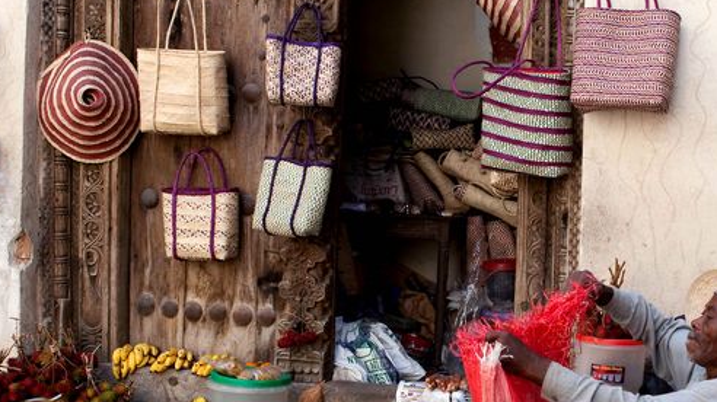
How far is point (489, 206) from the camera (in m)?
6.453
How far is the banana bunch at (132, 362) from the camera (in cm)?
575.4
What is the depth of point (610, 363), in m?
4.344
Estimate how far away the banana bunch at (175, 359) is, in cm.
573.8
